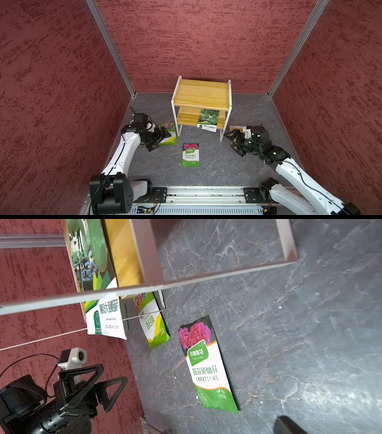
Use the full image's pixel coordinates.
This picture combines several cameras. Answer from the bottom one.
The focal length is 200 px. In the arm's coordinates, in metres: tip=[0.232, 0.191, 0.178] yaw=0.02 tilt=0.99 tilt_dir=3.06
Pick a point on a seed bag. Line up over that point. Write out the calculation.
Seed bag: at (85, 247)
Where the gripper would land: (333, 338)
Error right in the picture ≈ -0.171 m
Error up in the picture ≈ 0.070 m
Picture right, in the arm's axes = (cos(yaw), sin(yaw)) = (cos(0.02), sin(0.02)) = (1.000, 0.020)
Picture up, in the arm's axes = (-sin(yaw), cos(yaw)) = (-0.020, 1.000)
Move = error right × picture right + error up × picture up = -0.171 × (1.000, 0.020) + 0.070 × (-0.020, 1.000) = (-0.172, 0.067) m
New position = tip + move = (0.232, 0.191) + (-0.172, 0.067) = (0.060, 0.258) m
Distance to move = √((-0.172)² + 0.067²) = 0.185 m
Already lined up (within 0.02 m)? 0.185 ≥ 0.02, so no
